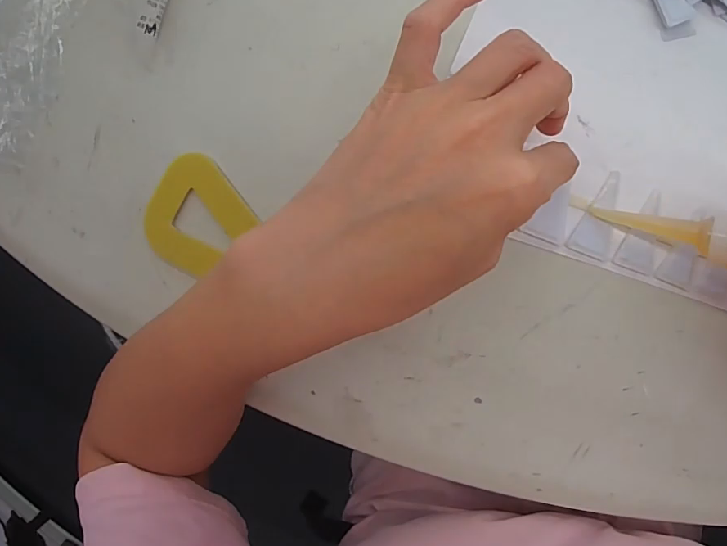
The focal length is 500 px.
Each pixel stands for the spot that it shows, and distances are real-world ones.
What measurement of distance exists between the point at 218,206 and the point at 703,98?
28.8 cm

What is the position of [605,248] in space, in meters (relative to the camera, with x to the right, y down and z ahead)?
(0.131, -0.012, 0.251)

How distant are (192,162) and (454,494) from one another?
0.940ft

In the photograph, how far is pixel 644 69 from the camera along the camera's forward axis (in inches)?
9.15

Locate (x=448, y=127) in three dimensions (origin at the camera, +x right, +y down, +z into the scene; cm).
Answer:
(2.9, -5.0, 16.7)

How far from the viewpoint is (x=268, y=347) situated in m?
0.19

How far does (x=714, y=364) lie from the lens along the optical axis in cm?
25.6

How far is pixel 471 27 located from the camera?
246mm

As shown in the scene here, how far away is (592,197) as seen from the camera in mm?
248

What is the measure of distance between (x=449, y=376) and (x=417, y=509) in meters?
0.15

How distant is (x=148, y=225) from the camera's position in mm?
278

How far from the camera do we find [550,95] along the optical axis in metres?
0.18

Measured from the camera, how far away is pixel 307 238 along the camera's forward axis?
177mm

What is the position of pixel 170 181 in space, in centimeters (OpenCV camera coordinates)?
(-11.3, -4.6, 27.0)

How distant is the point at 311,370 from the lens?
11.05 inches
